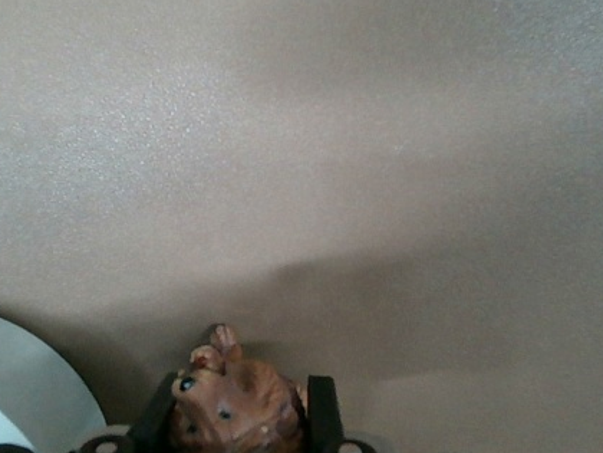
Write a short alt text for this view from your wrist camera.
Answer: A small brown animal figurine sits between two black gripper fingers above a plain beige-grey surface, with part of a pale round object at the lower left.
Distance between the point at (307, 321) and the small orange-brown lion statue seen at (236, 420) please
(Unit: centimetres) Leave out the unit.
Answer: 6.8
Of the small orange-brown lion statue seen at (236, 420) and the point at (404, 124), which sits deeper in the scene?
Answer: point at (404, 124)
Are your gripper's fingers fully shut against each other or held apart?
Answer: They are held apart.
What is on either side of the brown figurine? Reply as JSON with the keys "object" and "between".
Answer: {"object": "brown figurine", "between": "two black gripper fingers"}
